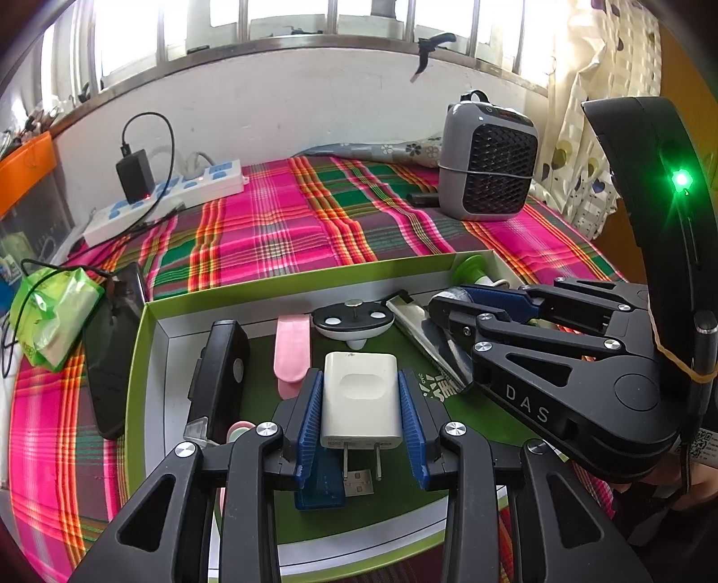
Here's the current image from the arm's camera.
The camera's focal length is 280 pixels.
In this photo, of the point at 261,446 and the point at 248,293, the more distant one is the point at 248,293.
Looking through the camera, the point at 369,223 is about 0.25 m away.
From the lens, the point at 518,464 is about 0.06 m away.
In camera coordinates, the point at 155,326 has a depth of 0.13 m.
The distance from the camera to the point at 265,451 is 0.07 m.
